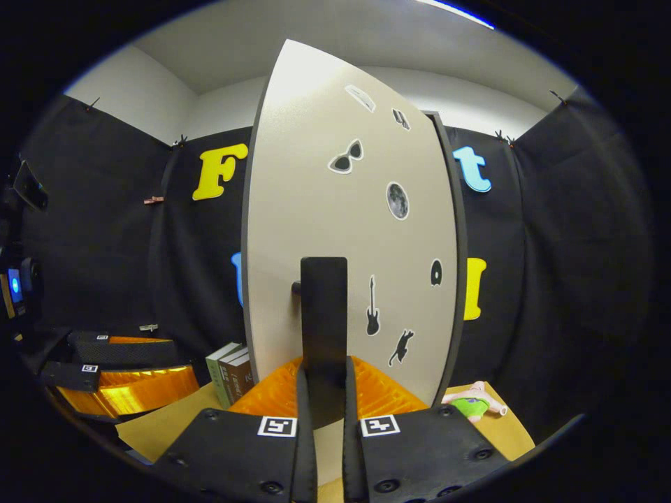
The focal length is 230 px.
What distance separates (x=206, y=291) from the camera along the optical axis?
407mm

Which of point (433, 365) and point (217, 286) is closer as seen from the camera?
point (433, 365)

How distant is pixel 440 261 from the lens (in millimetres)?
146

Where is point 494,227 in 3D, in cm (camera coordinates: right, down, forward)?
(29.0, -5.1, 33.5)

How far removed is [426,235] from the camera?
141 millimetres

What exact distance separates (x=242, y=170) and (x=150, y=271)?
1.106 ft

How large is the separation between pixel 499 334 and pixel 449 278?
1.099ft

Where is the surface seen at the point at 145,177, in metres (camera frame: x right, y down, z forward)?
(-0.453, -0.209, 0.368)

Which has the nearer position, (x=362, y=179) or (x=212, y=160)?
(x=362, y=179)

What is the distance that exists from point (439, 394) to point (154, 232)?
2.004ft

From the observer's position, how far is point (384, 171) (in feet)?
0.41

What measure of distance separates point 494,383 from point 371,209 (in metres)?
0.53

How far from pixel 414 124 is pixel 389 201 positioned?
0.300 ft

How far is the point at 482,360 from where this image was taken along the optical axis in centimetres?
32.8

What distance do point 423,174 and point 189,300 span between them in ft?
1.63

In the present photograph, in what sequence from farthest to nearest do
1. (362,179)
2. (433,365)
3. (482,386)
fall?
(482,386)
(433,365)
(362,179)

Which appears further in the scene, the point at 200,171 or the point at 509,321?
the point at 200,171

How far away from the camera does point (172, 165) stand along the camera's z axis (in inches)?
16.48

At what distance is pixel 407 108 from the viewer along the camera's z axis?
14.8 centimetres

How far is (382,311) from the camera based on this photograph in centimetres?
12.0

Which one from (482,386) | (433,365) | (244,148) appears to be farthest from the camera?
(244,148)

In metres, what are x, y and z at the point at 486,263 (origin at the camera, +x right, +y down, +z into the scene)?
(0.267, 0.022, 0.335)

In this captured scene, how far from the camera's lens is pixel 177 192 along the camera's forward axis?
0.41 m
